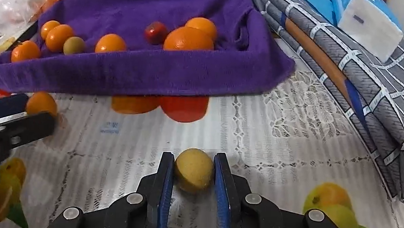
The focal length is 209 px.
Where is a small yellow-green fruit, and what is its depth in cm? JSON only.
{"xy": [193, 169], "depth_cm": 10.7}
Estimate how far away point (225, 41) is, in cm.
20.2
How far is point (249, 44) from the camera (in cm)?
18.4
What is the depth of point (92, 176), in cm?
12.6
